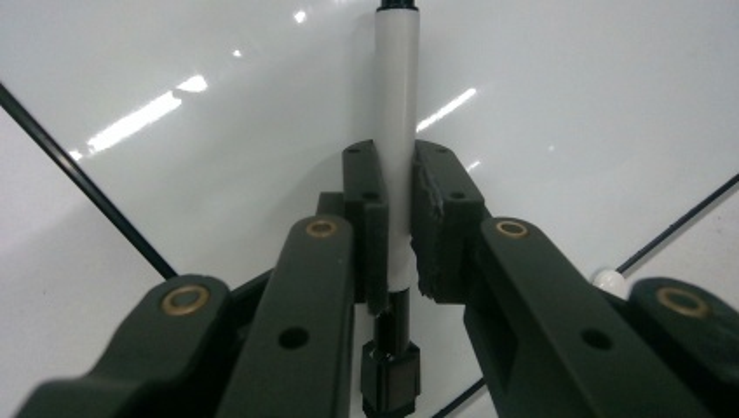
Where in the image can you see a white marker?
x=396, y=131
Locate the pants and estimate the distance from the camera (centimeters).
Not in the image.
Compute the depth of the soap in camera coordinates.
Not visible.
